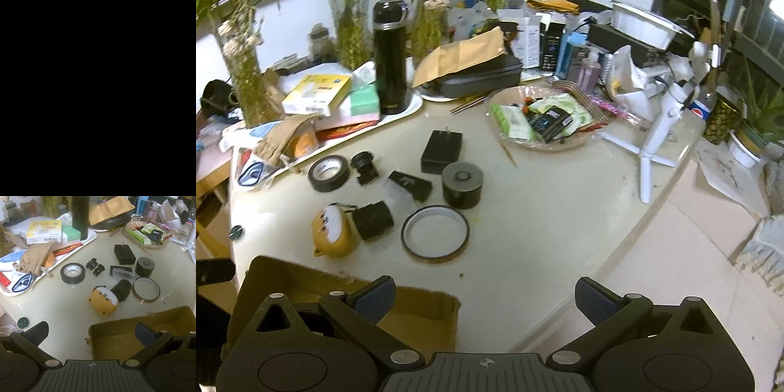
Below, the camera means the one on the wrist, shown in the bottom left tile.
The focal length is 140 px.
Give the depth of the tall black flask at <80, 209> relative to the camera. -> Depth: 41.3 centimetres.
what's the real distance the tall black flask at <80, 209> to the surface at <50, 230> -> Just about 14.1 centimetres.
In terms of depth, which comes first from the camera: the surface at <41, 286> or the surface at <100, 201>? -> The surface at <41, 286>, I think.
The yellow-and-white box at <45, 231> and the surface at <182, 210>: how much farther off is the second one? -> Around 43.7 centimetres, I think.
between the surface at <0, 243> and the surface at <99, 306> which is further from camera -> I think the surface at <0, 243>.
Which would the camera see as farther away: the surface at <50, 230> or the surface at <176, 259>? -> The surface at <176, 259> is further away.
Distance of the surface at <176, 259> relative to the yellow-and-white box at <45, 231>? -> approx 52.7 centimetres
